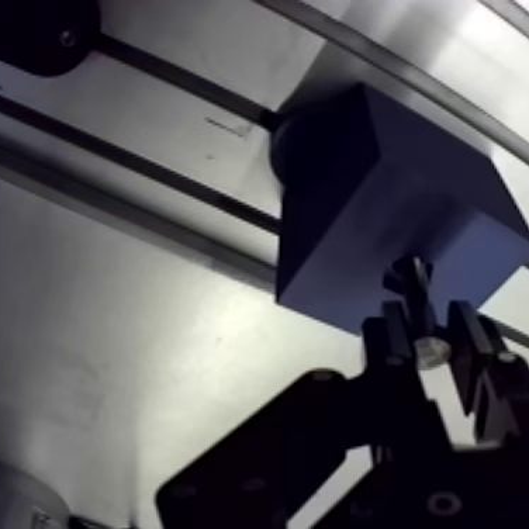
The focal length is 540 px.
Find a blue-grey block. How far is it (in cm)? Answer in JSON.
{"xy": [397, 193], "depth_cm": 17.8}
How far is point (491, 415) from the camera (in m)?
0.130
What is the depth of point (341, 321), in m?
0.214
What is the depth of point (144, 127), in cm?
23.2
